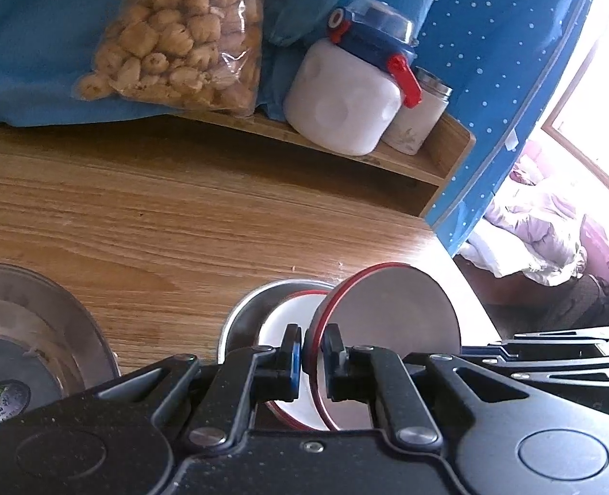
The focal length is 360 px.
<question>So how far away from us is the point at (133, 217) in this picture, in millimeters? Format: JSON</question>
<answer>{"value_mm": 272}</answer>
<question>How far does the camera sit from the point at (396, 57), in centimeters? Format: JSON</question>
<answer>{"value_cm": 28.5}</answer>
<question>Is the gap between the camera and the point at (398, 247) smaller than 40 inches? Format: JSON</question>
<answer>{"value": true}</answer>
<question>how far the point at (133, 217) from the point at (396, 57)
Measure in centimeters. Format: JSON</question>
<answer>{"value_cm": 26.6}</answer>
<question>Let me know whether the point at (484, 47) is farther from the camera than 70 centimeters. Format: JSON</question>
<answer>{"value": false}</answer>
